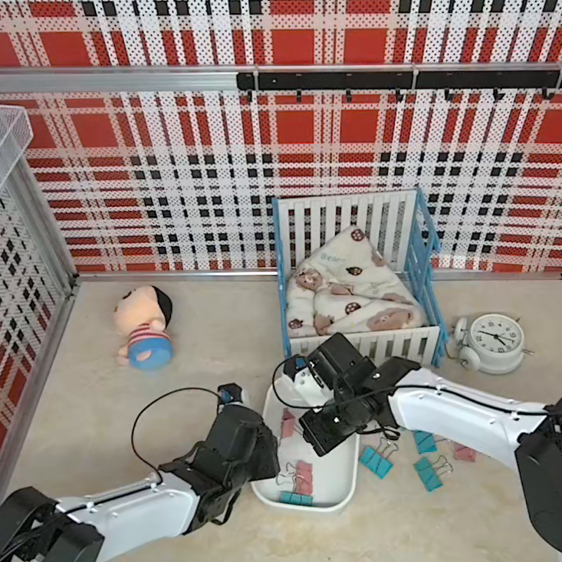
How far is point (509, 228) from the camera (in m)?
1.21
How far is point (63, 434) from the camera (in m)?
1.00
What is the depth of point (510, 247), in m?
1.24
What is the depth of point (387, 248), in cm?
119.6
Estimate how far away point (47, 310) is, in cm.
121.2
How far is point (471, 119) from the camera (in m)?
1.01
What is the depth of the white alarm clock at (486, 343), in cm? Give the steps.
True span ~ 13.8 cm
Opposite edges: (448, 343), (523, 343)
Apparent span = 523 - 448 = 75 px
Focal length ~ 560 px
Distance = focal length * true span / apparent span = 560 * 13.8 / 75 = 103.0 cm
